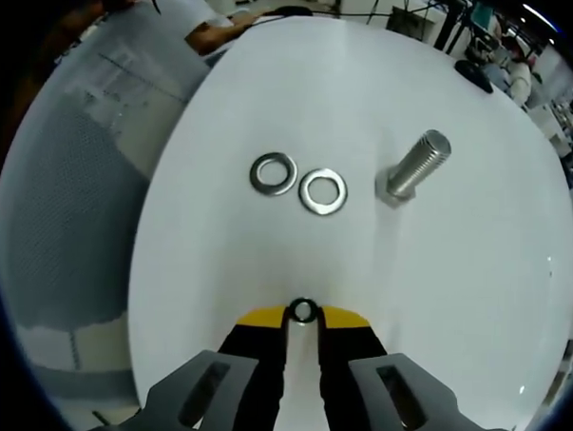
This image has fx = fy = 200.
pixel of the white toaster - No white toaster visible
